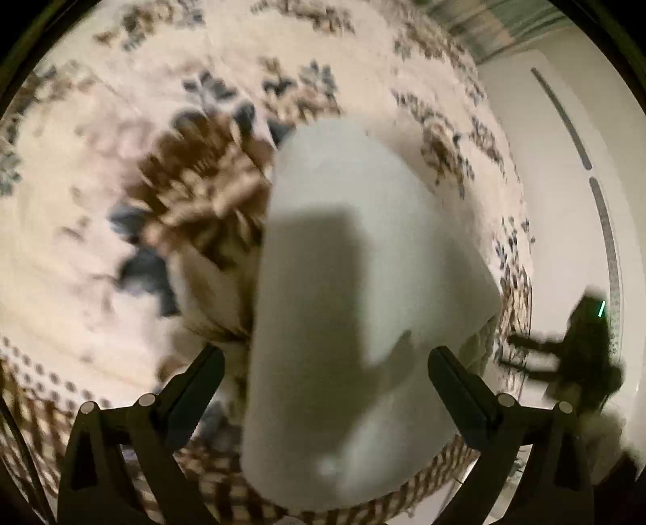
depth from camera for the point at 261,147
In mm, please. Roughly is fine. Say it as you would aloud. Two hundred millimetres
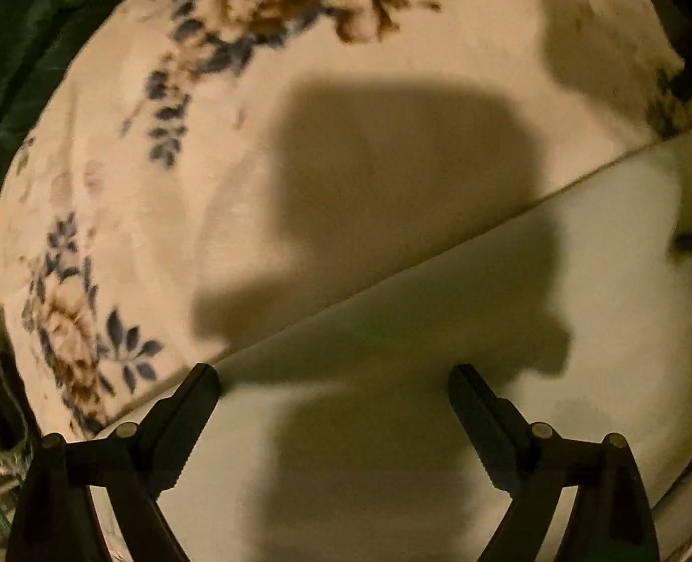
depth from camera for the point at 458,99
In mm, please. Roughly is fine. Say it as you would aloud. One hundred eleven millimetres
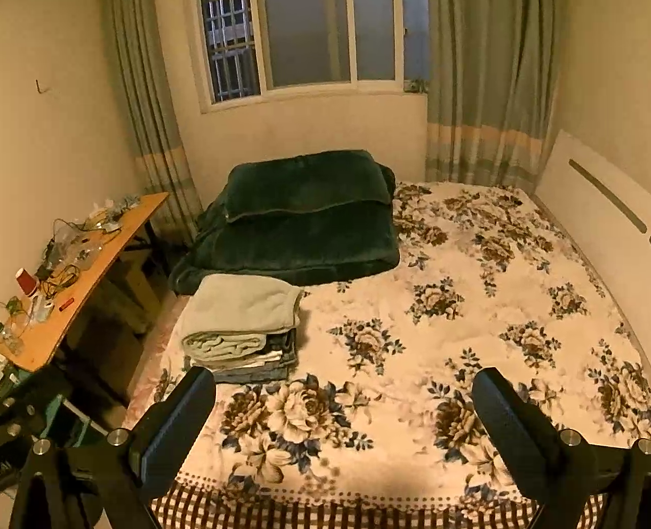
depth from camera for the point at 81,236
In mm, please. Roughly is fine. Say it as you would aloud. One thousand three hundred seventy-four millimetres
